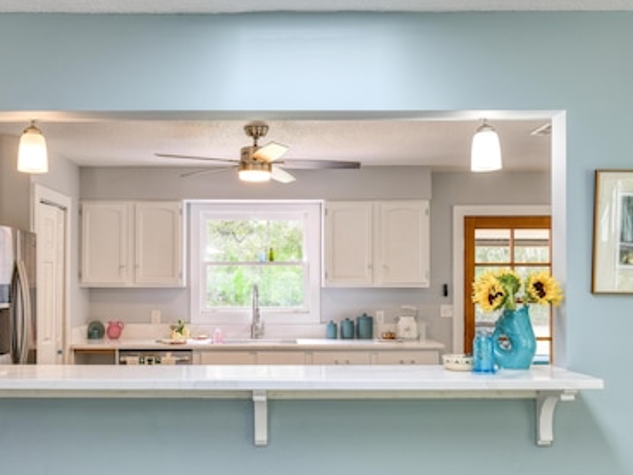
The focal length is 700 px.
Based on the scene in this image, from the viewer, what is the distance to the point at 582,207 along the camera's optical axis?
2610mm

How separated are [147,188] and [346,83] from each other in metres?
3.71

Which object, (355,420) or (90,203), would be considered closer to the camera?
(355,420)

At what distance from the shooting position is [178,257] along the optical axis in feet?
19.4

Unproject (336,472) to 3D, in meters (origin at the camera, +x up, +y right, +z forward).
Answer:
(-0.87, 0.07, 2.53)

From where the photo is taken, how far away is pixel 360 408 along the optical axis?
2.55m

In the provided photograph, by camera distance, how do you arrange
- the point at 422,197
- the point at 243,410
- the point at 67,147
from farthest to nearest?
the point at 422,197 → the point at 67,147 → the point at 243,410

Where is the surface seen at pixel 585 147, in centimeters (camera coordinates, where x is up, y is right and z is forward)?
(33, 99, 262)

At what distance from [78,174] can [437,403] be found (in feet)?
14.1

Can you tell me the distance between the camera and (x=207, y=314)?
6.08 m

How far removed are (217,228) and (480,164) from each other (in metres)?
3.62

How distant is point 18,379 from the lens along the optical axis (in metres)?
2.25

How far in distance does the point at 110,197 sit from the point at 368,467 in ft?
13.5

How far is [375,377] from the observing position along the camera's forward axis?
7.61 feet

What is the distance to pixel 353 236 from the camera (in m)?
5.99

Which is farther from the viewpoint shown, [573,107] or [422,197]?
[422,197]

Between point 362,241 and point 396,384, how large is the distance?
3782 millimetres

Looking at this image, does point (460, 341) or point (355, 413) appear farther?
point (460, 341)

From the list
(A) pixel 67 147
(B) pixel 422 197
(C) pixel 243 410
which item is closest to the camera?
(C) pixel 243 410

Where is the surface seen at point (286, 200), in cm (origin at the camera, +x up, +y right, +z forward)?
(32, -26, 607)

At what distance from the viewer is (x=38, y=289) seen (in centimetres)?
482

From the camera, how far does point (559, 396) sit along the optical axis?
2432 millimetres

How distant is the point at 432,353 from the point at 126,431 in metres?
3.43
